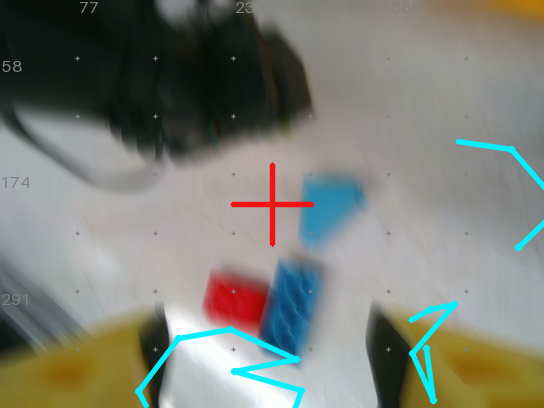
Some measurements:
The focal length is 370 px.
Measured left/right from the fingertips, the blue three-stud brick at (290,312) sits 1.9 cm right.
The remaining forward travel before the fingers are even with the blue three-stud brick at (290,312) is 13.7 cm.
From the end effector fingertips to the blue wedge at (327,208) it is 18.0 cm.
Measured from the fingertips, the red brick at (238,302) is 19.8 cm away.
